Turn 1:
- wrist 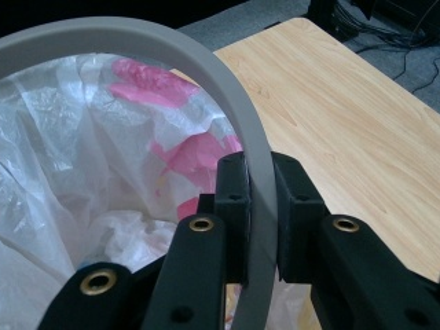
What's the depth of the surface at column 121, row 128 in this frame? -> 18.6cm
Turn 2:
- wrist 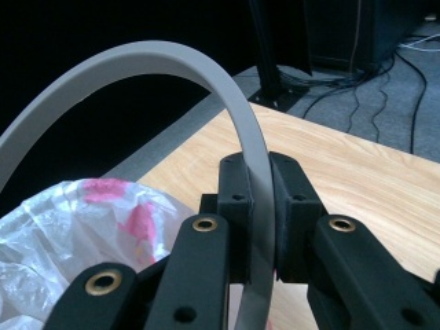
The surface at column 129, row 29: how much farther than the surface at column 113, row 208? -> 98.2cm
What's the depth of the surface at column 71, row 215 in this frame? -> 29.9cm
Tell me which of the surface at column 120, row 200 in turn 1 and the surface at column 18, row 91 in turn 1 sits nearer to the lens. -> the surface at column 18, row 91 in turn 1
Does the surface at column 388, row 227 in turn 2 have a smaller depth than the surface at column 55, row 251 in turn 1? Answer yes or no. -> no
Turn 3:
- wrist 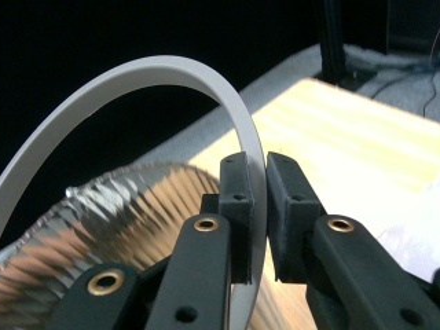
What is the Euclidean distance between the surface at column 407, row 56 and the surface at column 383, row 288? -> 184.2cm
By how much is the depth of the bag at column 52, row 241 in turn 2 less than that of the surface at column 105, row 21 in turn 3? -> 77.8cm
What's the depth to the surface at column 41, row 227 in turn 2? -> 29.5cm
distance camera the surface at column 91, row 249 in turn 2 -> 30.6cm
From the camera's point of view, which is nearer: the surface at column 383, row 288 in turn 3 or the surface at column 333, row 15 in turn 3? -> the surface at column 383, row 288 in turn 3
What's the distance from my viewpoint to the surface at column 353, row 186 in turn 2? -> 49.4cm
